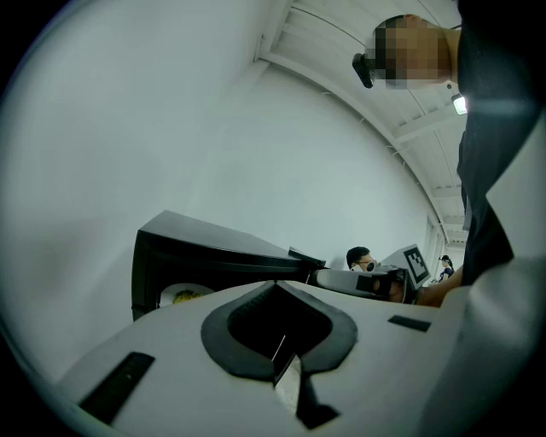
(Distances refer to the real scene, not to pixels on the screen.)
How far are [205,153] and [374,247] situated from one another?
1.90 m

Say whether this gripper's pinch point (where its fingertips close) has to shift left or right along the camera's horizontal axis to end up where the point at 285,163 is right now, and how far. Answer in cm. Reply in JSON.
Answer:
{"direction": "right", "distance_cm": 8.5}

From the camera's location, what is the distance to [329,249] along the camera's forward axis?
108.5cm

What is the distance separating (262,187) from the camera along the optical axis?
3.001ft

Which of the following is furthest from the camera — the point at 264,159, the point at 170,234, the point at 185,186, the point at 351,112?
the point at 351,112

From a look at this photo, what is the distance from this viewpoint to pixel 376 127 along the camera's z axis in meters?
1.17

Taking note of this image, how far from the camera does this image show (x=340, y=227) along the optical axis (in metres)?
1.11

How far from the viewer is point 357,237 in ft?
3.83

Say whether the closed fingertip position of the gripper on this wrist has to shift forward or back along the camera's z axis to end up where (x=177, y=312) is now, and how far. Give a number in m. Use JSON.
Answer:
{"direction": "back", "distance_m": 0.057}

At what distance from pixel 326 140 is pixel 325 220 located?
2.449 ft

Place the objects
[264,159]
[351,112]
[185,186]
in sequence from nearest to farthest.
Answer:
[185,186] → [264,159] → [351,112]

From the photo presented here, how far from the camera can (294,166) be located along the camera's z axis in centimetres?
97.2

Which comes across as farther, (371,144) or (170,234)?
(371,144)

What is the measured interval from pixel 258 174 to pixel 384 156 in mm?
1665

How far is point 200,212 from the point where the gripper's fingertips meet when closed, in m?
0.86

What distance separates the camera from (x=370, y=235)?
122.2 cm

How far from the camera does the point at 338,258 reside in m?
1.11

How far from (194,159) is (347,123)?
154.3 cm

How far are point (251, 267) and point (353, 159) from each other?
1434 millimetres

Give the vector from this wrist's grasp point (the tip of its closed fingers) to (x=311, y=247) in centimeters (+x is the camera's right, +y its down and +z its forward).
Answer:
(31.3, 20.0, 92.6)

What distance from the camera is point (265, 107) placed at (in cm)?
89.2

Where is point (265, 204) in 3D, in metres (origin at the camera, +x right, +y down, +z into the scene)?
(-0.056, -0.097, 0.925)

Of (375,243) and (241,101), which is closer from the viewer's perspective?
(241,101)

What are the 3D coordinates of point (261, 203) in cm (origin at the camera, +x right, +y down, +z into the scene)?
(-8.6, -10.2, 91.8)

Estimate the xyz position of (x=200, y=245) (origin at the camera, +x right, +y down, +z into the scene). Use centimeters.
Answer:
(-10.0, 3.8, 16.2)

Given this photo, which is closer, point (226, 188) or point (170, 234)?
point (170, 234)

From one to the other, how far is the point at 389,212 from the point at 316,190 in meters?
1.17
